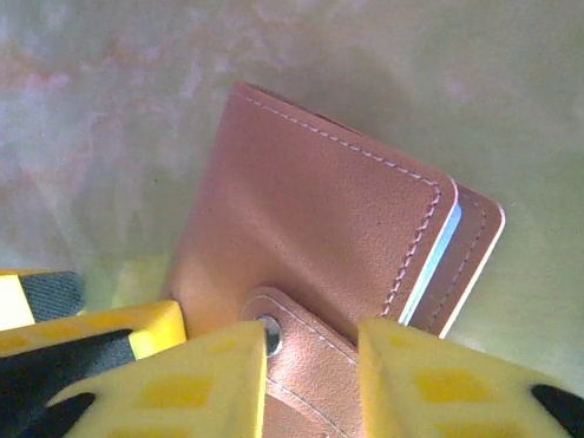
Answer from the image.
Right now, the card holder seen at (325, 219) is 1.0 in from the gripper tips.
